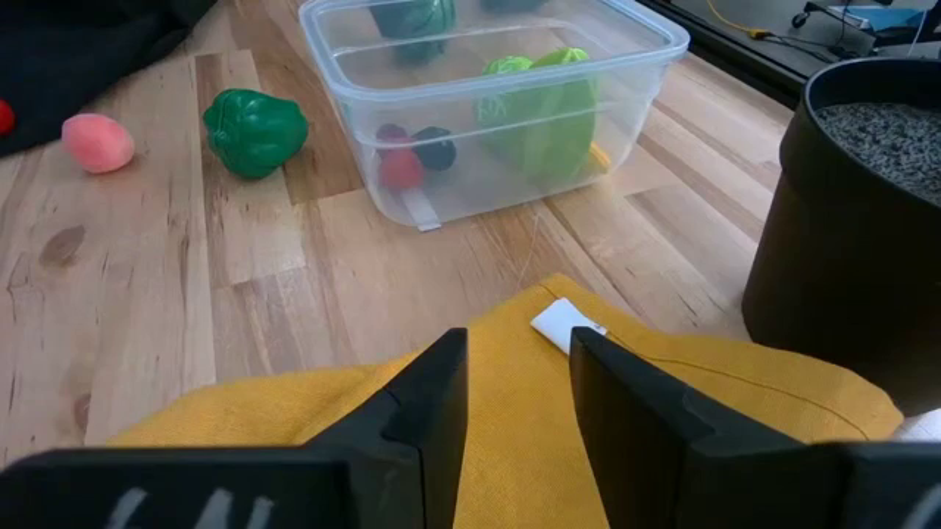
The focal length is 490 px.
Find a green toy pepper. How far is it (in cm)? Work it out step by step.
Pixel: (256, 122)
Edges: (218, 155), (285, 100)
Size in pixels = sqrt((285 - 218)**2 + (155 - 100)**2) = 87 px
True size ~ 4.7 cm
Distance = focal length * true size / size in pixels = 490 * 4.7 / 87 = 26.5 cm
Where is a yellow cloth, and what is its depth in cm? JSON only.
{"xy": [527, 482], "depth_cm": 16.1}
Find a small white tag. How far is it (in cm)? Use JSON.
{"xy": [560, 318], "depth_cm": 19.4}
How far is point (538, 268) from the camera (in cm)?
23.9
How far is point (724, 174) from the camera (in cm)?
30.4
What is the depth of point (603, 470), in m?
0.086
